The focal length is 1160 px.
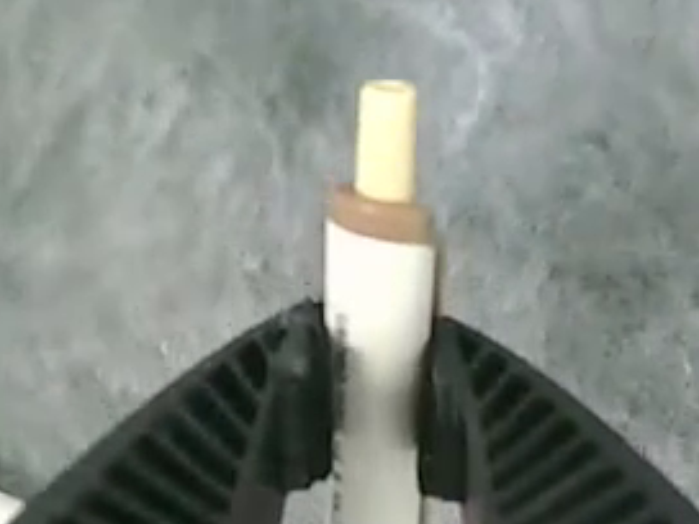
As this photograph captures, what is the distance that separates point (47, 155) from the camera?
21.8 centimetres

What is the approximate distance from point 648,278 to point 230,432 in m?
0.120

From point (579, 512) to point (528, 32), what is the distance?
0.435 ft

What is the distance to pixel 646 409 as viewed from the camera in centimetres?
21.3

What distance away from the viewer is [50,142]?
0.218 metres

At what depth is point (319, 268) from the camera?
0.215 m

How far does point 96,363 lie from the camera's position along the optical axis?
0.216m

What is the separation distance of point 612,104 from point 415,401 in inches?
4.18

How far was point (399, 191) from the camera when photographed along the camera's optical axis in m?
0.123

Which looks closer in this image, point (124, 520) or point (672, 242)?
point (124, 520)

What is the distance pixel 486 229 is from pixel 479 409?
0.101 meters

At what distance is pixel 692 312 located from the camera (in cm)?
21.3

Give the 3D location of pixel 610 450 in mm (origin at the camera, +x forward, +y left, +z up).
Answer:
(109, -25, -18)

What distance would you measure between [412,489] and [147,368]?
93 millimetres

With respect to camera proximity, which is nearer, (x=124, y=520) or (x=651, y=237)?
(x=124, y=520)

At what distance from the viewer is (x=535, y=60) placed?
0.217 metres

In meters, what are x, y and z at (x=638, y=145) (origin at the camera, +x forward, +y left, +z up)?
(0.216, -0.055, 0.022)

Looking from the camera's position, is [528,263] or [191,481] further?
[528,263]

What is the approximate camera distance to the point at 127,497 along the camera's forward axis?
10.4cm

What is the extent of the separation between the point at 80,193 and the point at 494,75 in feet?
0.261

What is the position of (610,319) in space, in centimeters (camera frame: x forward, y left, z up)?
(21.4, -4.8, -1.1)
